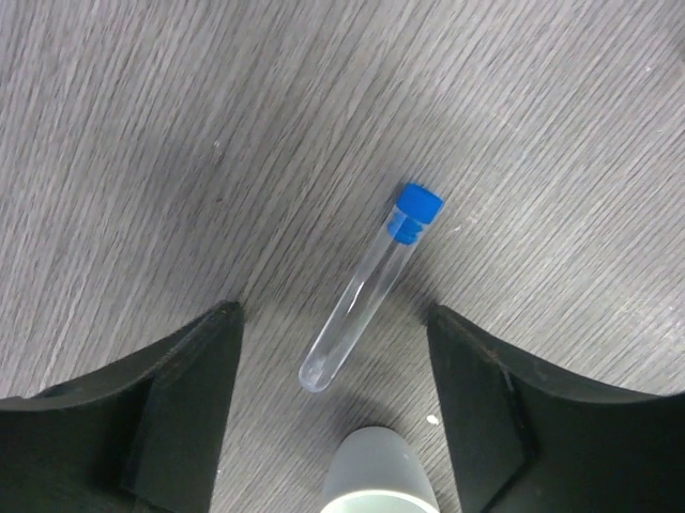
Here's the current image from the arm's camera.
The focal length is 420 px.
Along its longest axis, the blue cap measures 1.8 centimeters.
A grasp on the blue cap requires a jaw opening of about 1.1 centimeters.
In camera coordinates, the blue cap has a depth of 12.5 centimeters.
